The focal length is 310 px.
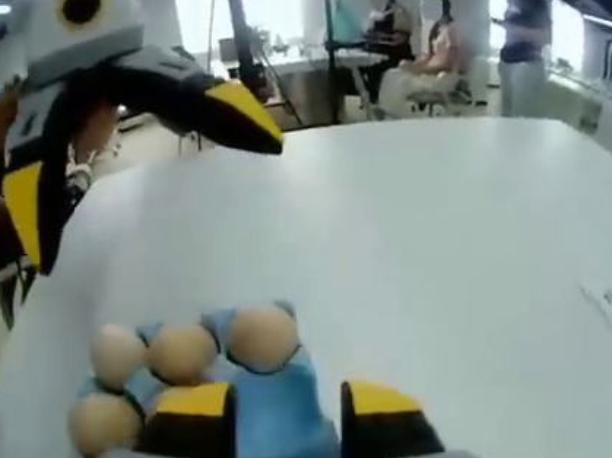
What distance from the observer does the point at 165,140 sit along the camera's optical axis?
293.5cm

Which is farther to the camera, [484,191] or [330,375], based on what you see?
[484,191]

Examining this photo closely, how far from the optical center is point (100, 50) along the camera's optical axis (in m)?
0.12

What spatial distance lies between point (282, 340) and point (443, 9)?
2469mm

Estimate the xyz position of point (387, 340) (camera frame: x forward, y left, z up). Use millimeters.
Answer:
(188, -55, -73)

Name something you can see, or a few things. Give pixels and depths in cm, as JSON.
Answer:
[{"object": "white table", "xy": [475, 260], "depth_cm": 24.0}, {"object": "blue egg tray", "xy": [282, 452], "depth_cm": 11.3}]

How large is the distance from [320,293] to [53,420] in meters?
0.23

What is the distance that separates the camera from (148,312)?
22.0 centimetres

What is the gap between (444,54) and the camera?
66.94 inches

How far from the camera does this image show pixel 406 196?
33.1 cm

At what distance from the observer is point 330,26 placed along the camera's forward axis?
4.661 feet

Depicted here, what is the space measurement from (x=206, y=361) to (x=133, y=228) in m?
0.25

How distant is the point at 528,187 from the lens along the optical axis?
33.8 centimetres

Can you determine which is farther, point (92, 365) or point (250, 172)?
point (250, 172)

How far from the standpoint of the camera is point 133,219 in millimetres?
345

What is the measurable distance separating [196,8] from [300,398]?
3889 millimetres

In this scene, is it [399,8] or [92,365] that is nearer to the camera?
[92,365]

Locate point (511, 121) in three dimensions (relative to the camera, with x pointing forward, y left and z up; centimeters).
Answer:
(58.5, -49.7, 26.0)
